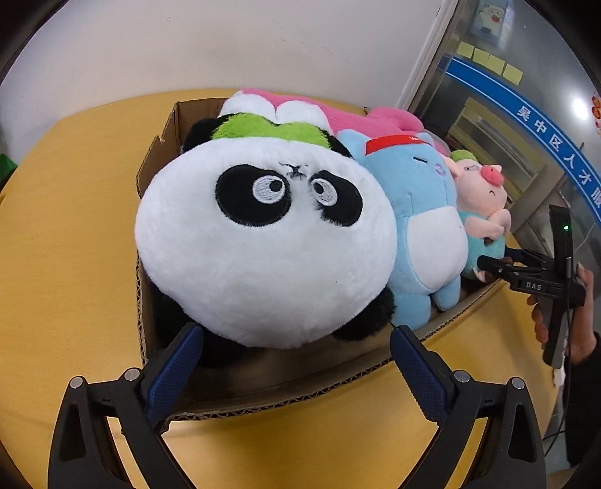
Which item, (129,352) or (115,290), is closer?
(129,352)

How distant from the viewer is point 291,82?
60.9cm

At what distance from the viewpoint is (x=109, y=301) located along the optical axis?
164mm

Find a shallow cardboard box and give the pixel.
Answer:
(158, 154)

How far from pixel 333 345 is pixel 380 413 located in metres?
0.083

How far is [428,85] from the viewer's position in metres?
0.663

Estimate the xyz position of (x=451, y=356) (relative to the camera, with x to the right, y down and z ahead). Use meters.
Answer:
(0.192, 0.119, 0.222)

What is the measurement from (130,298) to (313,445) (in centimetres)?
20.5

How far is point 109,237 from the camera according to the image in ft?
0.655

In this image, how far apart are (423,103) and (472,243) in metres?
0.915

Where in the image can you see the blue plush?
(425, 226)

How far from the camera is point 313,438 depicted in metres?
0.147

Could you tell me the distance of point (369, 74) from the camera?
2.077ft

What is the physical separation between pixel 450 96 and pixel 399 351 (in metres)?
1.092

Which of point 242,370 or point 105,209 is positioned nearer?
point 242,370

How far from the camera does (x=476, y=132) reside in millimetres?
598

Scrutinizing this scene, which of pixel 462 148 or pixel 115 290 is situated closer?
pixel 115 290

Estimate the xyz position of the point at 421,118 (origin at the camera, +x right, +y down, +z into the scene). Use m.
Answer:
(0.578, -0.651, 0.813)

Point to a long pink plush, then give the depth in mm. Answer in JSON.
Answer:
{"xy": [346, 119], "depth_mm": 281}

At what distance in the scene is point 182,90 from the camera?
0.504 metres
